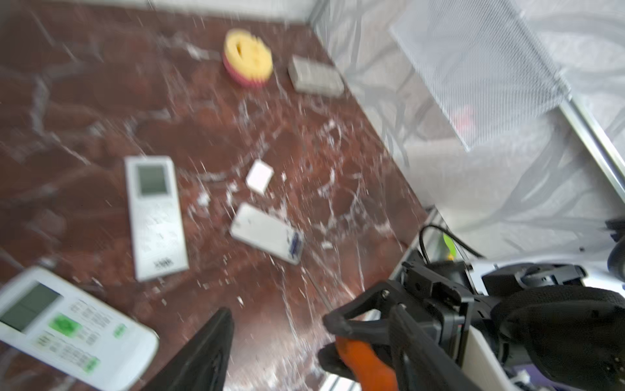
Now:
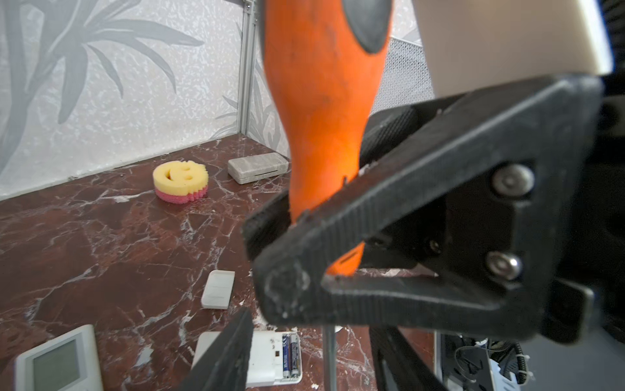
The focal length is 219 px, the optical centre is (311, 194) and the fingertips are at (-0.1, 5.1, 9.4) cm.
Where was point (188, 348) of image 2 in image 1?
[231, 208]
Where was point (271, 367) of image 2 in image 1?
[282, 246]
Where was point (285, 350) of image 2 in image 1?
[293, 241]
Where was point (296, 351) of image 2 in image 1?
[299, 245]
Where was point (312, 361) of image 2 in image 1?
[306, 255]
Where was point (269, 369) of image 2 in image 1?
[280, 246]
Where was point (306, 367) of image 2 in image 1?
[302, 257]
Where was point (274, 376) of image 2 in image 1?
[282, 252]
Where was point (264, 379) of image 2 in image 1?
[275, 250]
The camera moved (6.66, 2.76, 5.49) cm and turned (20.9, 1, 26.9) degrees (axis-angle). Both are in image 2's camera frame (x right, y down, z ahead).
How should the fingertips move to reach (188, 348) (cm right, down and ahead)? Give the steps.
Same point in image 1: (231, 208)
Lens distortion: small
Corrected for the turn = (231, 208) rotated by (-20.9, -1, -26.9) degrees = (253, 334)
Parallax in x = 253 - 188 = 65 px
Pixels from centre = 253 - 311 = -58 px
Depth = (focal length * move right - pixels from centre * move ahead) / parallax = (219 * 6.66 - (-58) * 5.49) / 65 = (1458.54 - (-318.42)) / 65 = 1776.96 / 65 = 27.3 cm
Right of the camera: about -15.3 cm
Down from the camera: about 17.9 cm
From the fingertips = (right, down, depth) - fingertips = (-15.3, 17.9, 27.3) - (-0.1, 5.1, 9.4) = (-15.2, 12.8, 17.9) cm
If I closed now, would that point be between the fingertips? no
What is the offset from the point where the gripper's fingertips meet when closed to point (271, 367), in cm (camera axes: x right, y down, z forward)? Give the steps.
Same point in image 1: (282, 246)
Lens distortion: small
Corrected for the turn = (282, 246) rotated by (-20.9, -1, -26.9) degrees = (325, 351)
Parallax in x = 325 - 271 = 54 px
Pixels from centre = 325 - 311 = 14 px
Depth = (focal length * move right - pixels from centre * move ahead) / parallax = (219 * 6.66 - 14 * 5.49) / 54 = (1458.54 - 76.86) / 54 = 1381.68 / 54 = 25.6 cm
Right of the camera: about -4.7 cm
Down from the camera: about 18.8 cm
From the fingertips = (right, down, depth) - fingertips = (-4.7, 18.8, 25.6) - (-0.1, 5.1, 9.4) = (-4.6, 13.7, 16.2) cm
If I closed now, would that point be between the fingertips? no
